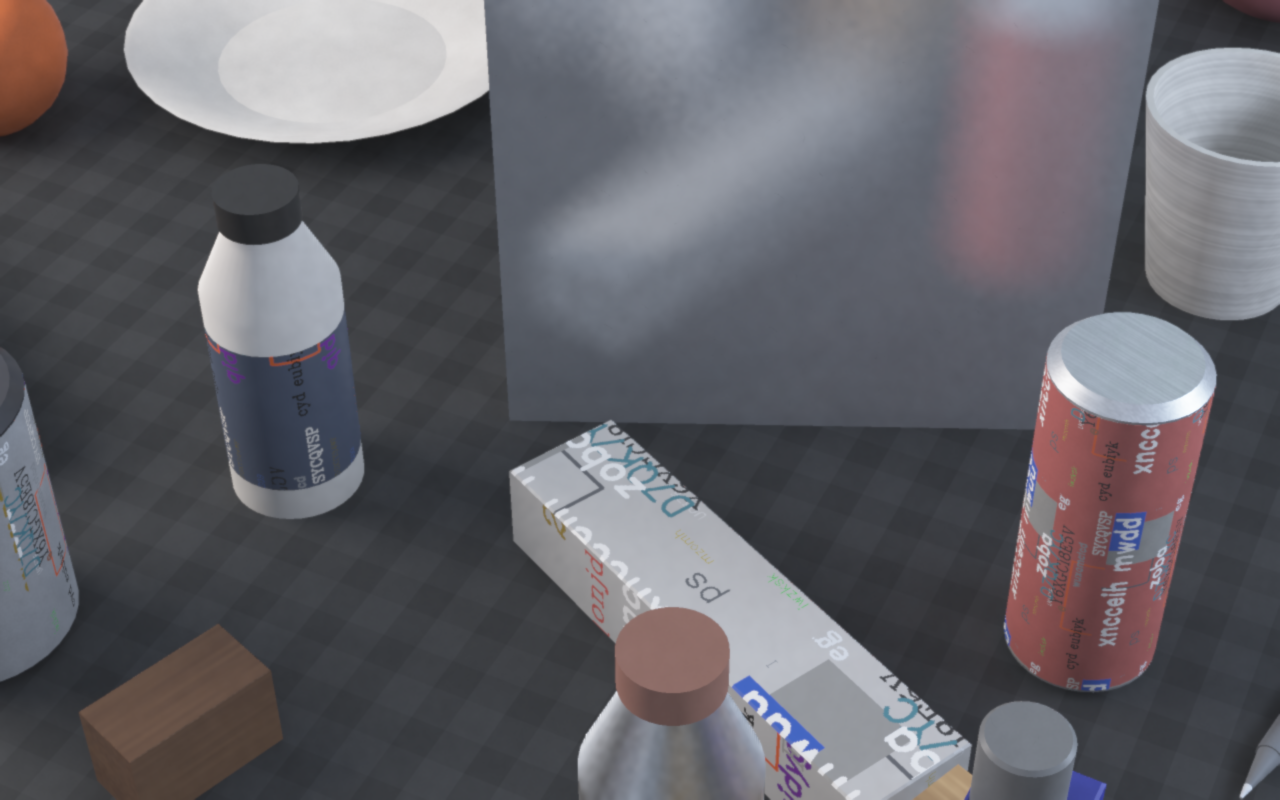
**Question:** How far is the can @ (1106, 498) from me, looking through this camera, in cm? Digits only.
**Answer:** 68.3

**Question:** Let me check the distance from the can @ (1106, 498) to the plate @ (309, 64). Use cm. Digits only.
**Answer:** 51.4

**Question:** Which one is closer up, the bottle @ (279, 350) or the plate @ (309, 64)?
**Answer:** bottle

**Question:** Depth reading at the cup @ (1211, 192), in cm? Digits only.
**Answer:** 85.2

**Question:** Say whether the spot at pixel (741, 698) is located less than 37cm from the camera that shot this.
**Answer:** No.

